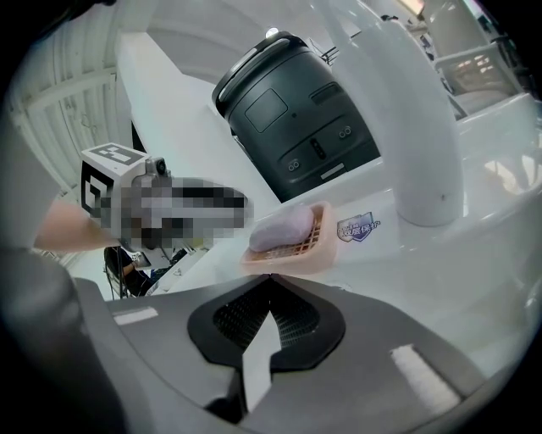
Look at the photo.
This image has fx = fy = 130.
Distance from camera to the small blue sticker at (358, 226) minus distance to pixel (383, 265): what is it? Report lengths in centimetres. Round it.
About 4 centimeters.
